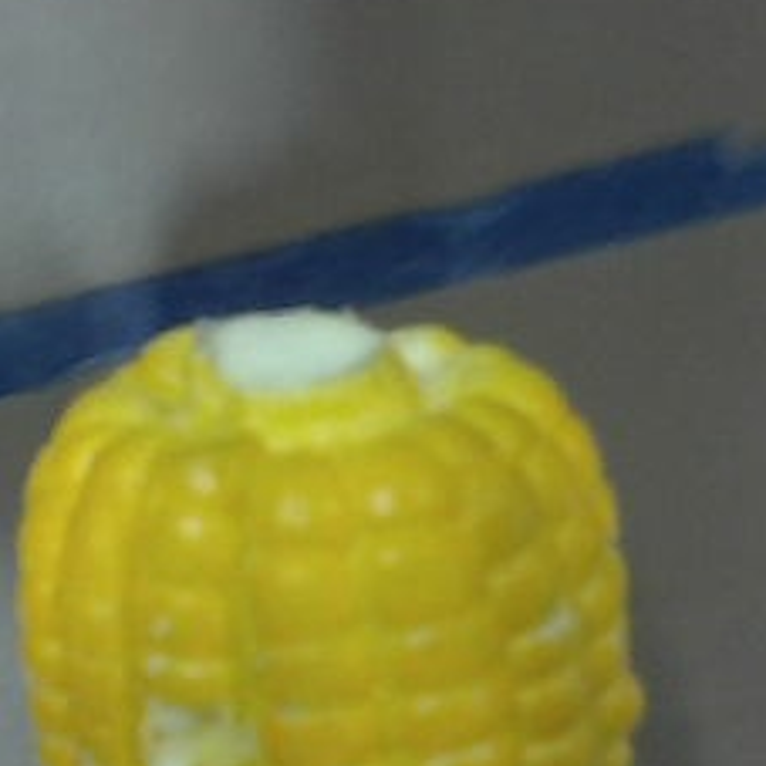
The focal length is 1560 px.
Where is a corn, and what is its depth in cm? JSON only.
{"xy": [332, 690], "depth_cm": 11.2}
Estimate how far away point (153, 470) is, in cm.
12.1
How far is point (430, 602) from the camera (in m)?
0.113
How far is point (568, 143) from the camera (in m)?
0.182
